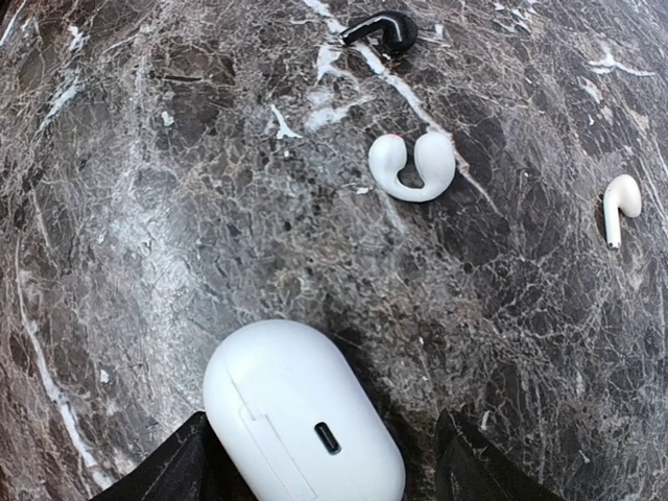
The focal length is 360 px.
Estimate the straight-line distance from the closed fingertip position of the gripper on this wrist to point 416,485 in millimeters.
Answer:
35

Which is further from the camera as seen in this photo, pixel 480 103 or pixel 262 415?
pixel 480 103

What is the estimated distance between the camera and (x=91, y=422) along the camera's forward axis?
3.75 inches

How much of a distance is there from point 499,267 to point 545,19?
149 mm

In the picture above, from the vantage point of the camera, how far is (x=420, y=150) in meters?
0.11

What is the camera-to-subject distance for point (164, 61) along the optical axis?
129mm

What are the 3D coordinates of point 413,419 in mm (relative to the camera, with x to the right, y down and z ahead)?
(27, 51, 98)

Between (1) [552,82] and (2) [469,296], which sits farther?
(1) [552,82]

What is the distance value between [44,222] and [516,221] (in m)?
0.18

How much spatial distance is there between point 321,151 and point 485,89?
7.5 centimetres

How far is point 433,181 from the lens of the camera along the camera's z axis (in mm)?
107

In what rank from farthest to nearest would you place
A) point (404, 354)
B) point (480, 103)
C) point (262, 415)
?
point (480, 103) > point (404, 354) > point (262, 415)

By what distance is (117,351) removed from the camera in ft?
0.33

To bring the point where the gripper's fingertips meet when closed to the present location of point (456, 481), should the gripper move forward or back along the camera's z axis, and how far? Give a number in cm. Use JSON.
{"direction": "back", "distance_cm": 1.7}

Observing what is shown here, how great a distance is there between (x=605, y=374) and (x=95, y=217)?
0.649ft

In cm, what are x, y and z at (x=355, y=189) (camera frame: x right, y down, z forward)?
(1.0, -2.0, 11.5)

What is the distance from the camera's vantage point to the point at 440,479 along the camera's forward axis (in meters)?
0.09

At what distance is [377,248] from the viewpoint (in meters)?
0.11

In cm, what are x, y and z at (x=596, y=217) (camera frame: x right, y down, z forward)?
(10.8, -1.3, 11.4)

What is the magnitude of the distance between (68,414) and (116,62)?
0.489ft

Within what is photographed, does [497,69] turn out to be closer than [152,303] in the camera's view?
No

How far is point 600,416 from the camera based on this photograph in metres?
0.10

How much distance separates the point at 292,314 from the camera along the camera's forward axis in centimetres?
10.5

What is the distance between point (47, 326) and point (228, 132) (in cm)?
9.9

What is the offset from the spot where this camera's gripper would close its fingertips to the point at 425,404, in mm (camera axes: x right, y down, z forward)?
(30, -6, 5)

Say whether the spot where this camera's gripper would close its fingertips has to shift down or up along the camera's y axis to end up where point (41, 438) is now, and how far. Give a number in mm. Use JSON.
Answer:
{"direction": "down", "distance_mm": 18}

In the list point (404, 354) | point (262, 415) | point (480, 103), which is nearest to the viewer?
point (262, 415)
